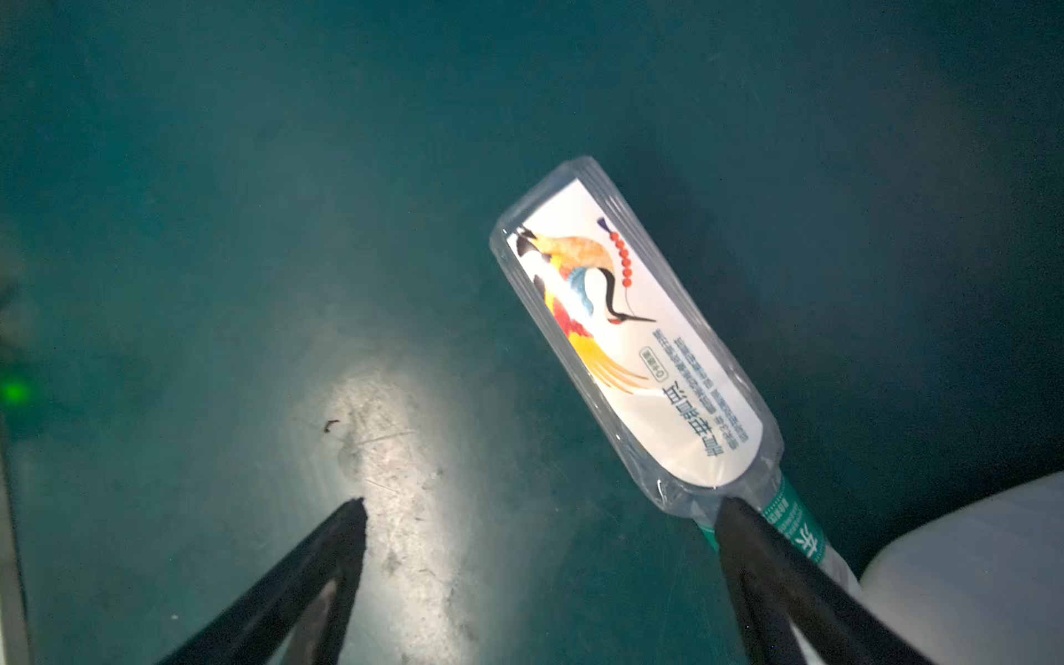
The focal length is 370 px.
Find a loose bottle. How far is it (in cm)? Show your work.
Pixel: (628, 334)
Opposite edges: (608, 439), (735, 359)
Size in pixels = sqrt((735 - 608)^2 + (439 - 359)^2) = 150 px
Real size: about 5.4 cm
Distance = focal length * real size / size in pixels = 370 * 5.4 / 150 = 13.3 cm
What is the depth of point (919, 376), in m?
0.182
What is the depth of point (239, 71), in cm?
25.3
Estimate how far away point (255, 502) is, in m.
0.217
